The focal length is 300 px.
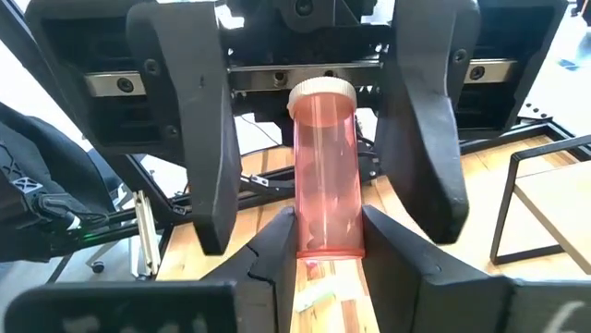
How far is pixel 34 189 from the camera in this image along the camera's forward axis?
1.897 ft

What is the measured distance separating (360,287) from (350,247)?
1.158 ft

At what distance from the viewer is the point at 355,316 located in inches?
15.06

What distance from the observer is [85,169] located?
1229 mm

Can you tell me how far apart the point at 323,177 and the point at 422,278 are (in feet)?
0.154

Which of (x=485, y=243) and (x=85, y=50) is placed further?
(x=485, y=243)

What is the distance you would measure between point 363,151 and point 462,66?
46.1 centimetres

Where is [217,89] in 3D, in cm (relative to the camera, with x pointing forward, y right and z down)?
(8.8, -2.5, -2.3)

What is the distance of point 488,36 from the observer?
10.7cm

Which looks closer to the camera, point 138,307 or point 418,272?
point 138,307

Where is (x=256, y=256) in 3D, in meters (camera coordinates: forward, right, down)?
(0.068, -0.010, 0.020)

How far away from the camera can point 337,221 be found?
0.095 m

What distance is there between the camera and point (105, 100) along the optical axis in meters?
0.116

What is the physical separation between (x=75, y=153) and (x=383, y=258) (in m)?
1.469

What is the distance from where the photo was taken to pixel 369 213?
98 millimetres

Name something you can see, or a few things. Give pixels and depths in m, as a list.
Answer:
- red-orange bottle (325, 157): 0.100 m

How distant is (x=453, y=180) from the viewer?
7.6cm

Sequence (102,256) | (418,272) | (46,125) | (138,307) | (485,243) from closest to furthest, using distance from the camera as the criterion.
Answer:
(138,307) < (418,272) < (485,243) < (46,125) < (102,256)
